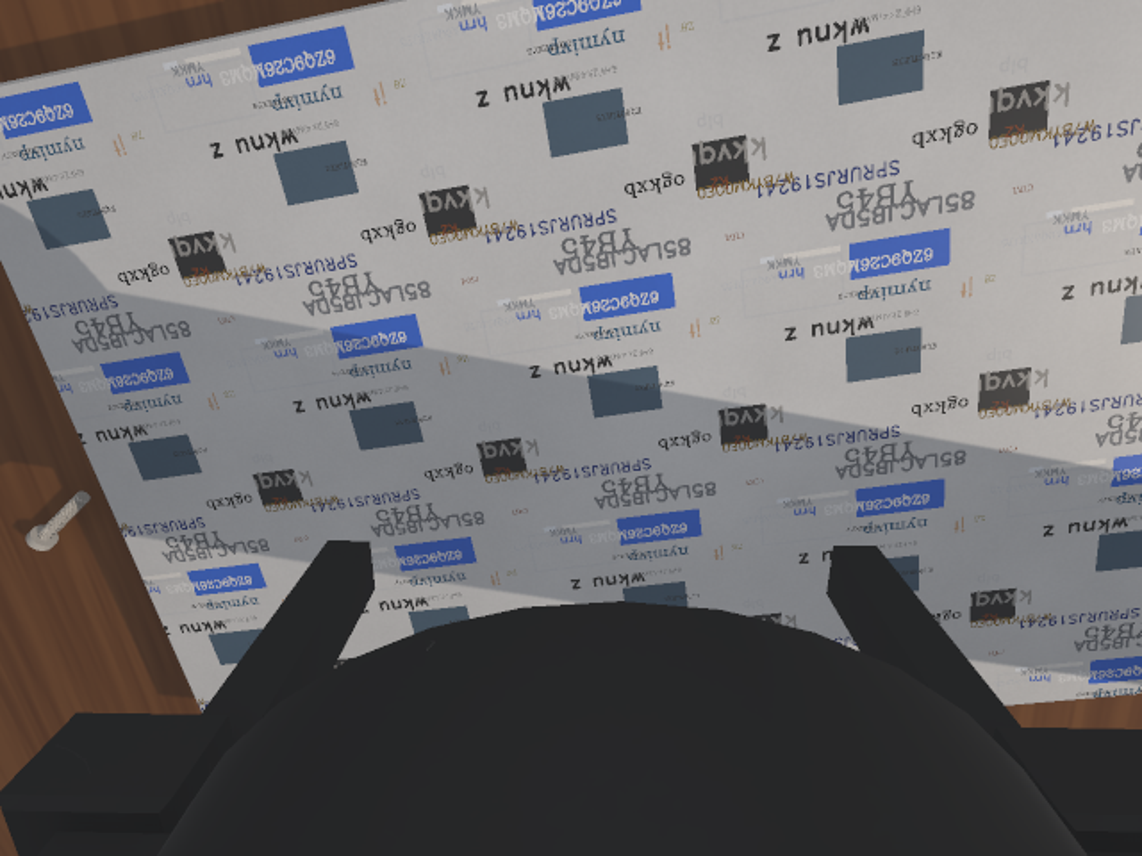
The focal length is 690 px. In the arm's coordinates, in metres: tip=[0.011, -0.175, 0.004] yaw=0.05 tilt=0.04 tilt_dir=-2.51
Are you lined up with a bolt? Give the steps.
Bolt: pixel (50, 530)
Where the gripper would land: (601, 481)
Error right in the picture ≈ -0.165 m
Error up in the picture ≈ -0.031 m
Picture right, in the arm's axes = (cos(yaw), sin(yaw)) = (cos(0.05), sin(0.05)) = (0.999, 0.050)
Picture up, in the arm's axes = (-sin(yaw), cos(yaw)) = (-0.050, 0.999)
Move = error right × picture right + error up × picture up = -0.165 × (0.999, 0.050) + (-0.031) × (-0.050, 0.999) = (-0.163, -0.039) m
New position = tip + move = (0.011, -0.175) + (-0.163, -0.039) = (-0.152, -0.214) m
Distance to move = √((-0.163)² + (-0.039)²) = 0.168 m
Lined up (within 0.02 m)? 0.168 ≥ 0.02, so no
